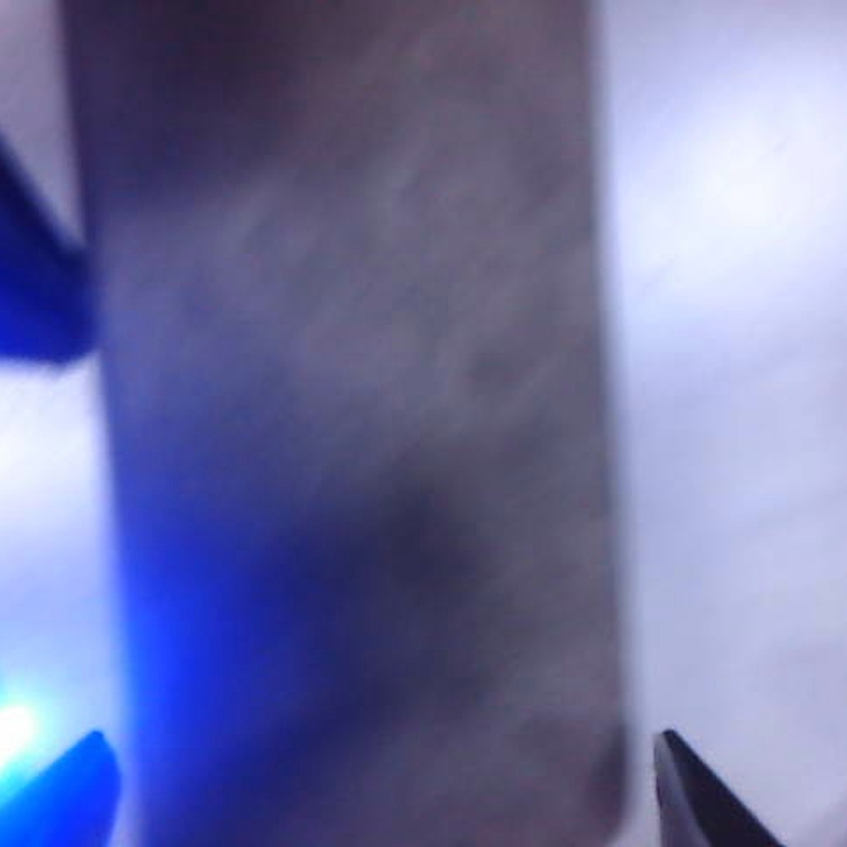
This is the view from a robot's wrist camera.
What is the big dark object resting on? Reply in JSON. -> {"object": "dark grey rectangular object", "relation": "on", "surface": "pale surface"}
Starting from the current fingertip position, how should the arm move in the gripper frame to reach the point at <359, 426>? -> Left by 0.9 centimeters, up by 0.9 centimeters, forward by 5.5 centimeters
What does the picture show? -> A blurry close-up of a dark grey, straight-sided object on a pale surface, with blue light at the left and gripper fingertips at the edges.
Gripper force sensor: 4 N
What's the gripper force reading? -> 4 N
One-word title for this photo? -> Close-up
